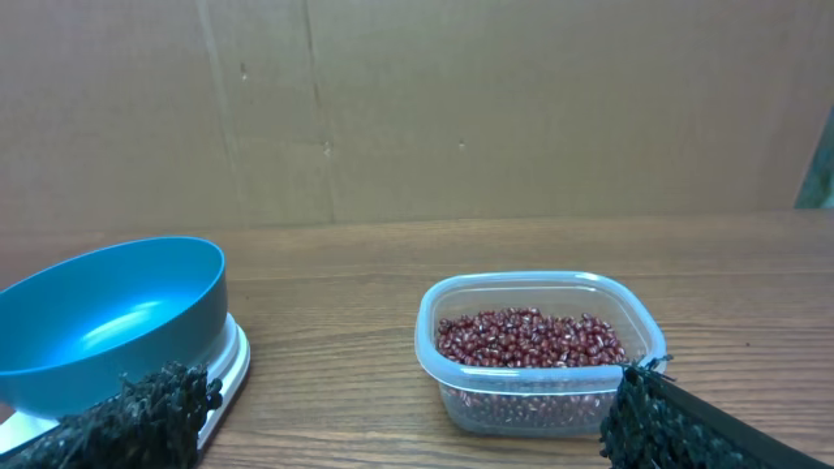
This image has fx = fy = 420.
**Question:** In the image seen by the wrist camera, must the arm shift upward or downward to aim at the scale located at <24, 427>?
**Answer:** Down

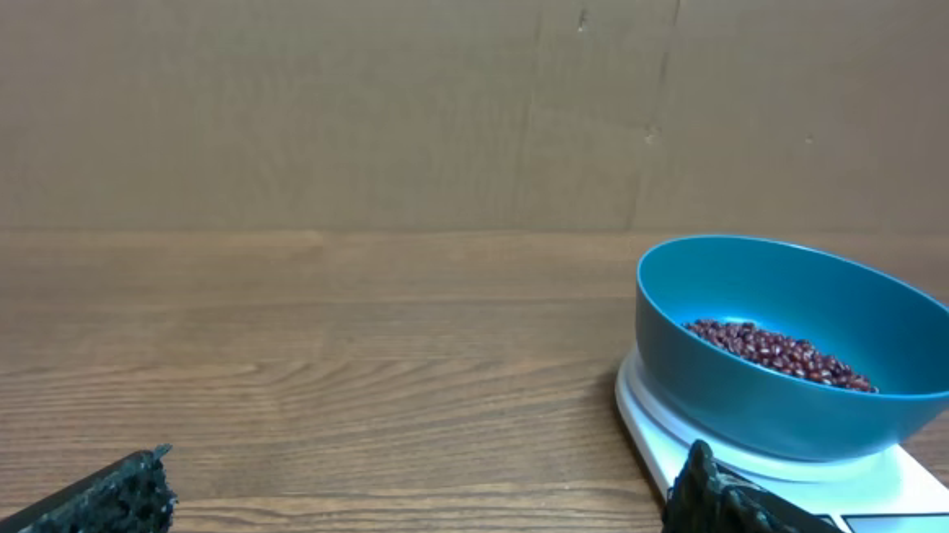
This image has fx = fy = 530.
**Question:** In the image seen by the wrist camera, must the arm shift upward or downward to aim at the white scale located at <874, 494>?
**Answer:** Down

